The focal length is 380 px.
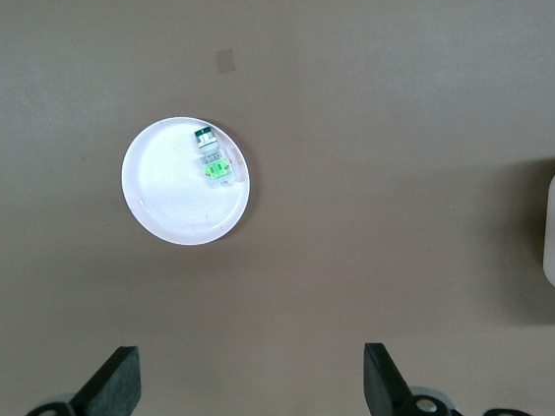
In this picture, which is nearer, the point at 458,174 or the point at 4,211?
the point at 458,174

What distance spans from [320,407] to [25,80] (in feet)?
2.247

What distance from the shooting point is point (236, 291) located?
59.9 centimetres

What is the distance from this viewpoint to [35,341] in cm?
64.1

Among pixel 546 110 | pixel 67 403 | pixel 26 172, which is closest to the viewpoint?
pixel 67 403

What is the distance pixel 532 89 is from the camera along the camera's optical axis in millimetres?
507

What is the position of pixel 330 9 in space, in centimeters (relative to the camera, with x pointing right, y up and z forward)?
(6.9, 26.1, 49.8)

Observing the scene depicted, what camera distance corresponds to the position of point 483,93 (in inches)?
20.13

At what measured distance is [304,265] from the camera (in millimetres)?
583

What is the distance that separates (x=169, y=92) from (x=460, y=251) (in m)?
0.480

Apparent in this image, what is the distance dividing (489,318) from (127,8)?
2.278 feet

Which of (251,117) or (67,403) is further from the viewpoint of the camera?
(251,117)

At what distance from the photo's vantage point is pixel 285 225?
57.0 cm

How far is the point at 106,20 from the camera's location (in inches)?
20.33

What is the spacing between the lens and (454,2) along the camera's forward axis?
0.488 m

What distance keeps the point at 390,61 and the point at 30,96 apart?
0.511 m

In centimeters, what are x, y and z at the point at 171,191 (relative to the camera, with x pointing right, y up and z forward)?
(-15.7, 2.5, 56.5)

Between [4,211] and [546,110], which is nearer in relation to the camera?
[546,110]

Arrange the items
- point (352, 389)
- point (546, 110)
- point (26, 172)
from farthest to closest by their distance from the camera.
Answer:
point (352, 389) → point (26, 172) → point (546, 110)

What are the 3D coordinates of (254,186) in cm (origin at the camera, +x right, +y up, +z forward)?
(-3.4, 3.2, 55.9)

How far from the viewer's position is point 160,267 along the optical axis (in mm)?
597

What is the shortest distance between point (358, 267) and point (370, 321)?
0.302 ft

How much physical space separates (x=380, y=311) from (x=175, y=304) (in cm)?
32.4
